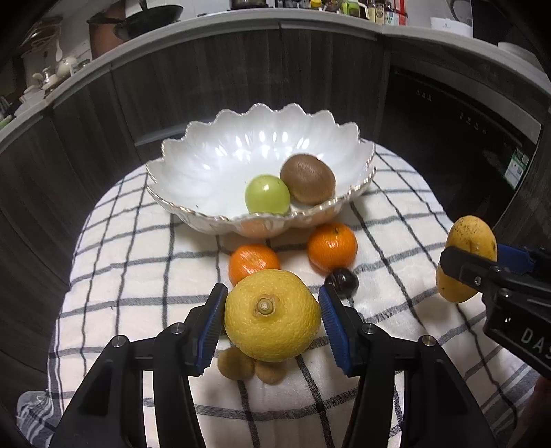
Q1. Depth estimate for the surface at [415, 268], please. (Unit: centimeters) Format: JSON
A1. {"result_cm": 18.9}

Q2. How far away does the surface at [244, 334] sit from the point where this was shot? (Unit: centimeters) Format: JSON
A2. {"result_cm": 8.8}

Q3. How much is the distance from the surface at [139, 122] to the surface at [265, 311]? (Unit: centimeters) Format: JSON
A3. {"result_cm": 83.9}

Q4. Quick one: depth of the surface at [429, 314]? (Unit: centimeters) Format: JSON
A4. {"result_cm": 15.4}

Q5. I need to know which is nearer the camera, the surface at [426, 118] or the surface at [139, 122]. Format: JSON
A5. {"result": "surface at [426, 118]"}

Q6. Need depth of the surface at [224, 180] from the camera. (Unit: centimeters) Format: JSON
A6. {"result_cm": 29.4}

